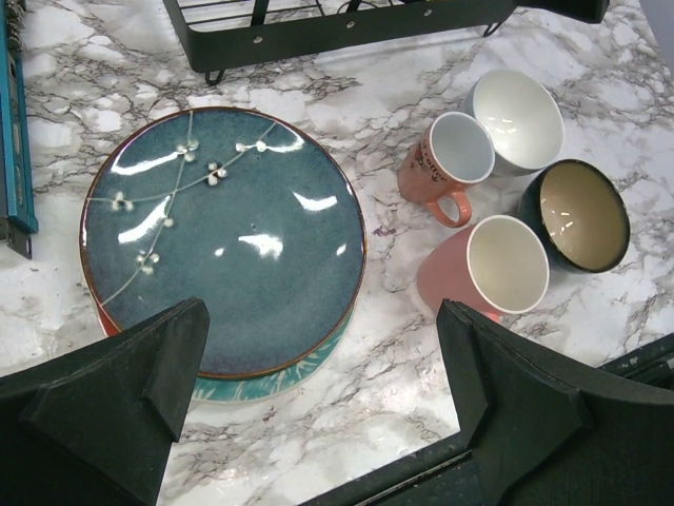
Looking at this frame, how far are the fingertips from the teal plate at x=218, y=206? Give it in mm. 215 mm
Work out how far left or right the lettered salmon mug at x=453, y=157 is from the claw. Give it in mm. right 117 mm
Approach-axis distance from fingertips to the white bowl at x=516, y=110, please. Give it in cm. 35.3 cm
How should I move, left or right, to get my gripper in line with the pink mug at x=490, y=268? right
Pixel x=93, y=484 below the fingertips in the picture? yes
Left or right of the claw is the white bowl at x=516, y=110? right
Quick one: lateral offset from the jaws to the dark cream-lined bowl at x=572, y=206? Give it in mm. right 271 mm
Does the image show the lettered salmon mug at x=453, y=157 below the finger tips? no
